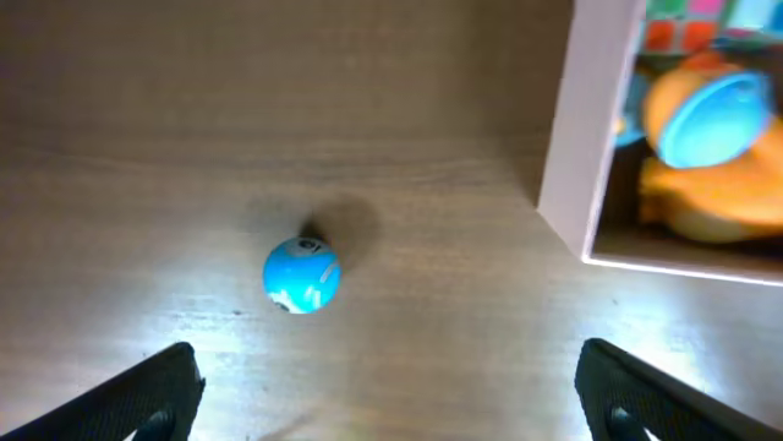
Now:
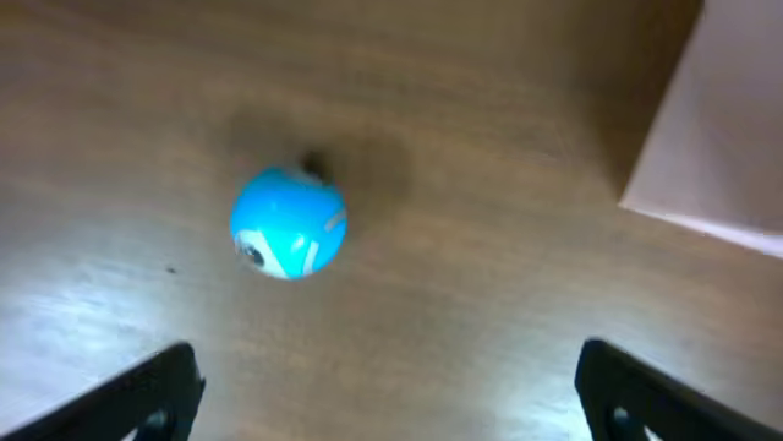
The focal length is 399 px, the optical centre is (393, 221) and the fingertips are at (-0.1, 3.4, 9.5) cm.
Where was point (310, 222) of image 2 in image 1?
[311, 279]
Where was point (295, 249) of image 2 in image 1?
[306, 298]
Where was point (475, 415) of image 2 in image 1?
[467, 374]
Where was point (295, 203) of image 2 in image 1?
[299, 269]
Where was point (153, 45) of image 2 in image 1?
[182, 170]
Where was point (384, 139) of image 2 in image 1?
[353, 200]
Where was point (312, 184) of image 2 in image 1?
[306, 254]
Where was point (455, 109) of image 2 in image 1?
[399, 169]
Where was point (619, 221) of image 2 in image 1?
[537, 222]
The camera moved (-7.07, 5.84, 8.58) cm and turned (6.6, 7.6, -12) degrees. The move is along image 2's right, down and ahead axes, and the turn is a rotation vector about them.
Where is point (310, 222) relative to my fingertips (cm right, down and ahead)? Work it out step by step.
Match in image 1: (311, 279)
Lens distortion: small
Without the rotation = (311, 279) rotated by (-6.6, -7.6, 12) degrees = (236, 305)
Disparity in y = 305 − 222 = 83 px
Pixels from centre = 305 − 221 = 84 px
Depth = (focal length × move down − pixels from centre × move ahead) ÷ disparity = (399 × 5.84 − 84 × 8.58) ÷ 83 = (2330.16 − 720.72) ÷ 83 = 1609.44 ÷ 83 = 19.4 cm
Right of the camera = (x − centre x) × depth ÷ focal length = (310 − 393) × 19.4 ÷ 399 = -4.0 cm
Down from the camera = (y − centre y) × depth ÷ focal length = (222 − 221) × 19.4 ÷ 399 = 0.0 cm
Offset = (right, down, depth) − fingertips = (-4.0, 0.0, 19.4) − (-0.1, 3.4, 9.5) = (-3.9, -3.4, 9.9) cm
Between the fingers? no
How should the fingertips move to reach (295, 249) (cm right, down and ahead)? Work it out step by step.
Match in image 1: (306, 298)
Lens distortion: small
Without the rotation = (306, 298) rotated by (-6.6, -7.6, 12) degrees = (225, 324)
Disparity in y = 324 − 249 = 75 px
Pixels from centre = 324 − 221 = 103 px
Depth = (focal length × move down − pixels from centre × move ahead) ÷ disparity = (399 × 5.84 − 103 × 8.58) ÷ 75 = (2330.16 − 883.74) ÷ 75 = 1446.42 ÷ 75 = 19.3 cm
Right of the camera = (x − centre x) × depth ÷ focal length = (295 − 393) × 19.3 ÷ 399 = -4.7 cm
Down from the camera = (y − centre y) × depth ÷ focal length = (249 − 221) × 19.3 ÷ 399 = 1.4 cm
Offset = (right, down, depth) − fingertips = (-4.7, 1.4, 19.3) − (-0.1, 3.4, 9.5) = (-4.6, -2.0, 9.8) cm
Between the fingers? no
